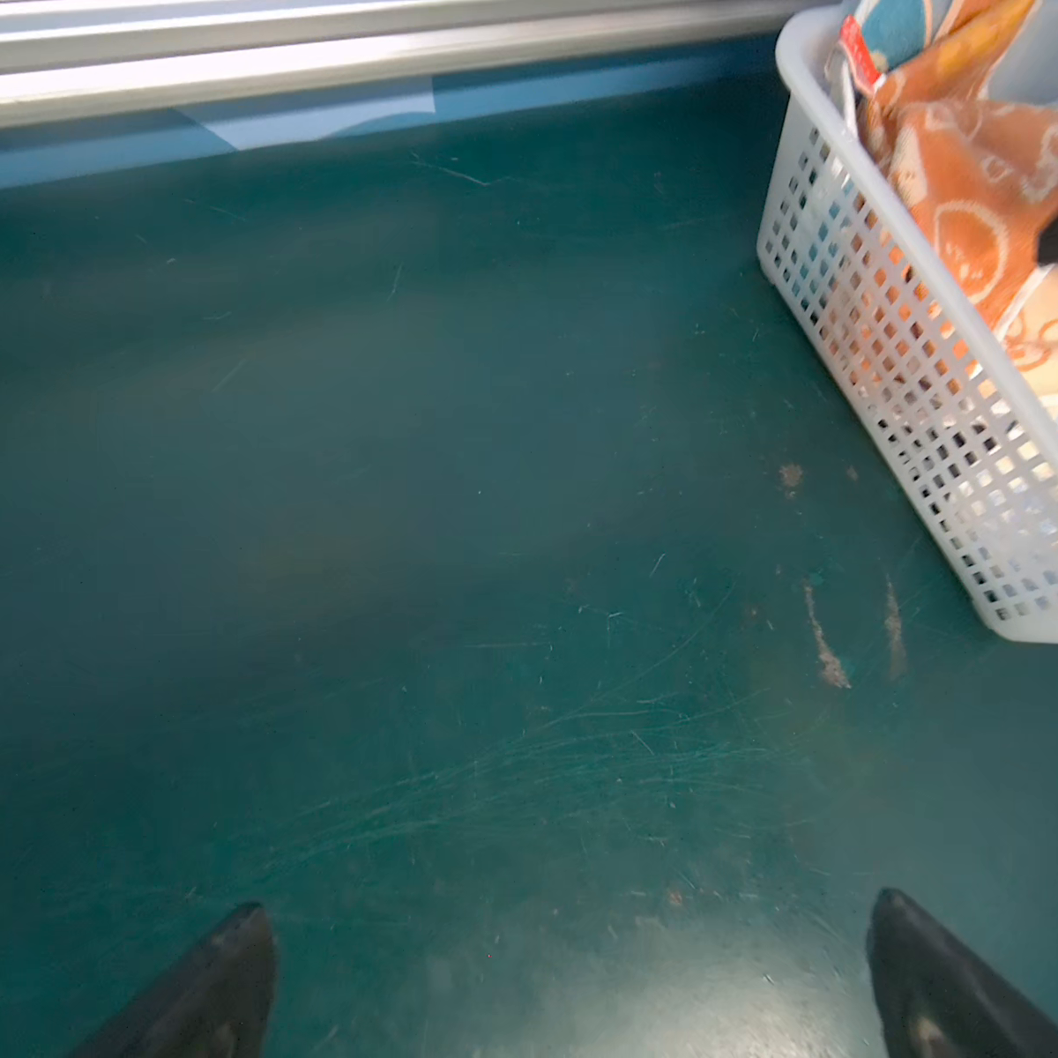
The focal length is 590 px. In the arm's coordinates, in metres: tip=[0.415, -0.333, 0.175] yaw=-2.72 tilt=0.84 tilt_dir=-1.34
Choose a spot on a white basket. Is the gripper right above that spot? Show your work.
White basket: at (920, 440)
Going straight down, the gripper lands at: (482, 835)
Gap right in the image ≈ 0.218 m
Gap up in the image ≈ 0.175 m
Image right, in the arm's axes = (cos(yaw), sin(yaw)) = (cos(-2.72), sin(-2.72)) = (-0.912, -0.409)
Image up, in the arm's axes = (-sin(yaw), cos(yaw)) = (0.409, -0.912)
Move = gap right * image right + gap up * image up = 0.218 * (-0.912, -0.409) + 0.175 * (0.409, -0.912) = (-0.127, -0.249) m
Target = tip + move = (0.415, -0.333) + (-0.127, -0.249) = (0.288, -0.582) m
Distance to move = sqrt((-0.127)^2 + (-0.249)^2) = 0.280 m
Lined up (within 0.02 m)? 0.280 >= 0.02, so no
